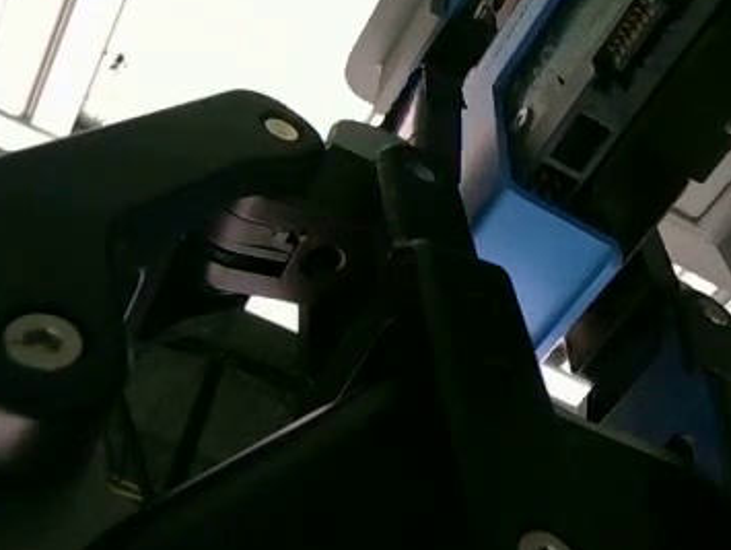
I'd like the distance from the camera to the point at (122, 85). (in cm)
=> 28.3 cm from the camera.
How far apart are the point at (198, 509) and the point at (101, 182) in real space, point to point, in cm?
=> About 3.7 cm apart.
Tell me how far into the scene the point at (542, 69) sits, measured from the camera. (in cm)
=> Looks like 12.3 cm.
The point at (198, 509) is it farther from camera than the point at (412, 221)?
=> No
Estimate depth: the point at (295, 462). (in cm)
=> Roughly 7.3 cm from the viewpoint.
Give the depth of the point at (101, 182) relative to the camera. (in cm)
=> Its depth is about 8.6 cm.
